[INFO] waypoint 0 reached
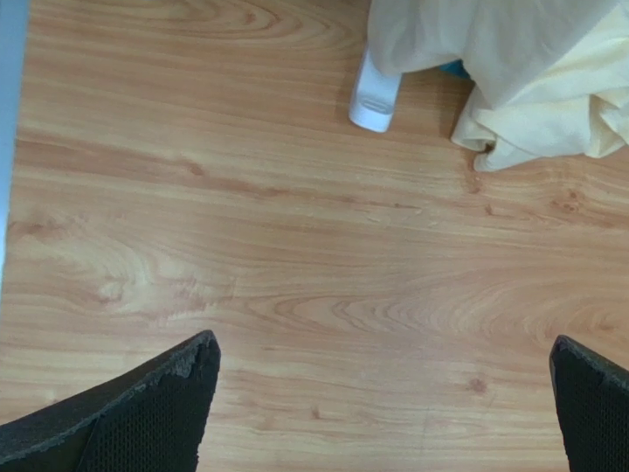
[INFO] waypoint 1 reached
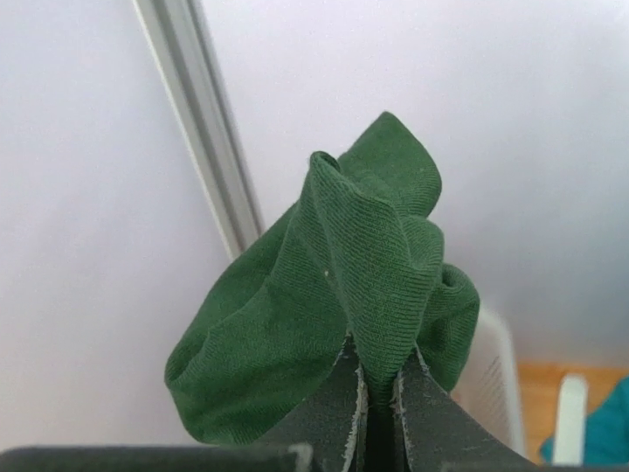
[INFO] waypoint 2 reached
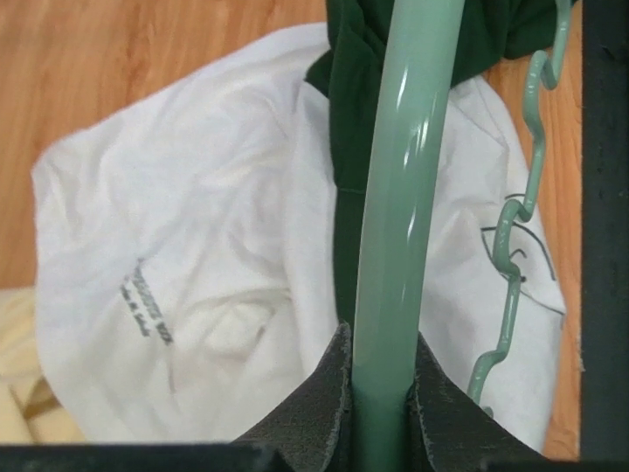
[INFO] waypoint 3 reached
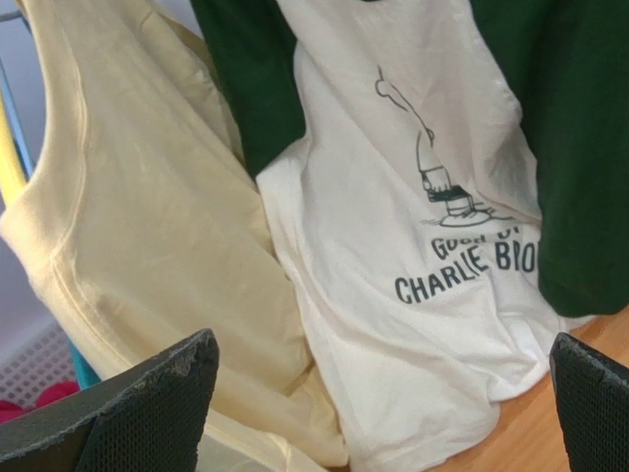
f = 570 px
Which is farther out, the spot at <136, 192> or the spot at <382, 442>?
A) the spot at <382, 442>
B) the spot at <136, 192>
A
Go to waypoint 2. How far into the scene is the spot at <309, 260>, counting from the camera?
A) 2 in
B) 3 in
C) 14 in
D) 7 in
C
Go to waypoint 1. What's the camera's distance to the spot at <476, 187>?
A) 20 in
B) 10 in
A
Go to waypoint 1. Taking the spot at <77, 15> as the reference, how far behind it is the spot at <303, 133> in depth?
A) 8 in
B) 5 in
B
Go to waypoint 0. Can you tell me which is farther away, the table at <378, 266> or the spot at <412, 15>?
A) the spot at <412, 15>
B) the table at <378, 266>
B
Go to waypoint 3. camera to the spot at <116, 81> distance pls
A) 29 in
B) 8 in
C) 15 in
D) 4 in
C
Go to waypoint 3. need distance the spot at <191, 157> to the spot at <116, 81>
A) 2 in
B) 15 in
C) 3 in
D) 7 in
C
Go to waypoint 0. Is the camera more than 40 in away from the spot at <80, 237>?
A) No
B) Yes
A
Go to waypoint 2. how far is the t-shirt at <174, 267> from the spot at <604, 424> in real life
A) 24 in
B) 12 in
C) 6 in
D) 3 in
B
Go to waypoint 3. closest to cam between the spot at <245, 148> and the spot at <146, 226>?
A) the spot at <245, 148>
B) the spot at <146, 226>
B
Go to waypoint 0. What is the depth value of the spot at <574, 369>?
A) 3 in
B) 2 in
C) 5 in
C
